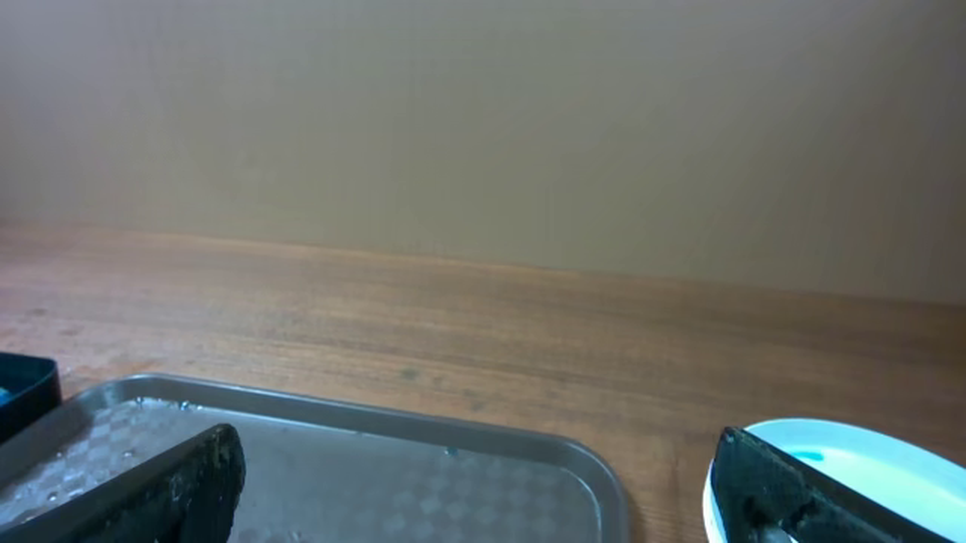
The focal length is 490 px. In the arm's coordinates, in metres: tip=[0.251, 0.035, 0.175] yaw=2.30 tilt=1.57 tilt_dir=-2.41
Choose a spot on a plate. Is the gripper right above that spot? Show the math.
Plate: pixel (891, 469)
Where the gripper would land: below the picture
Gap right in the picture ~ 0.266 m
Gap up in the picture ~ 0.160 m
Picture right, in the arm's axes = (cos(yaw), sin(yaw)) = (cos(2.30), sin(2.30)) = (-0.666, 0.746)
Picture up, in the arm's axes = (-sin(yaw), cos(yaw)) = (-0.746, -0.666)
Move = gap right * picture right + gap up * picture up = 0.266 * (-0.666, 0.746) + 0.160 * (-0.746, -0.666) = (-0.297, 0.092) m
Goal = tip + move = (0.251, 0.035) + (-0.297, 0.092) = (-0.046, 0.127) m
Distance to move = sqrt((-0.297)**2 + 0.092**2) = 0.311 m
Lined up (within 0.02 m)? 0.311 >= 0.02, so no
